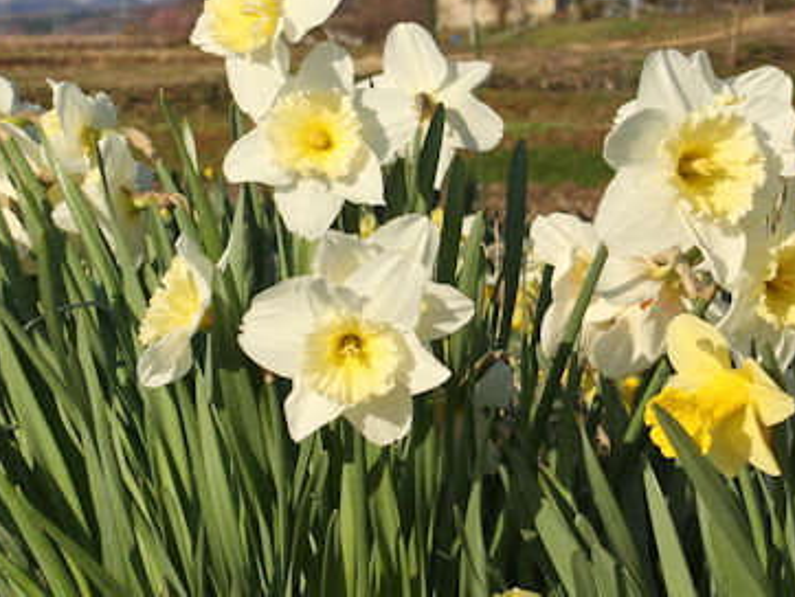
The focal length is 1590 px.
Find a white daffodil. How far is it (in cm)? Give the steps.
Position in the image: (692, 163)
Edge pixels: (642, 255), (730, 91)
Apparent size = √((730 - 642)² + (255 - 91)²) = 186 px
Physical size ≈ 8.4 cm
Depth = focal length × physical size / apparent size = 1590 × 8.4 / 186 = 71.8 cm
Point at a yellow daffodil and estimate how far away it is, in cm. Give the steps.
Position in the image: (348, 345)
Edge pixels: (247, 312), (446, 378)
Apparent size = √((446 - 247)² + (378 - 312)²) = 210 px
Physical size ≈ 9.6 cm
Depth = focal length × physical size / apparent size = 1590 × 9.6 / 210 = 72.7 cm
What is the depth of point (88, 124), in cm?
81.2
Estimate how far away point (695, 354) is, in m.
0.720
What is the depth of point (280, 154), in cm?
73.5
